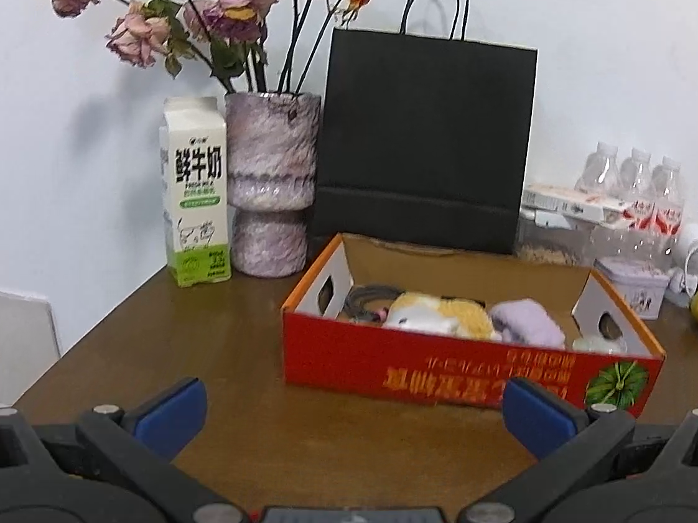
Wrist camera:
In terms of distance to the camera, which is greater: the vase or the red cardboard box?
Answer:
the vase
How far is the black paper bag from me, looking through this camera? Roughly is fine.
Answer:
53 centimetres
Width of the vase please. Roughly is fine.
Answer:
11 centimetres
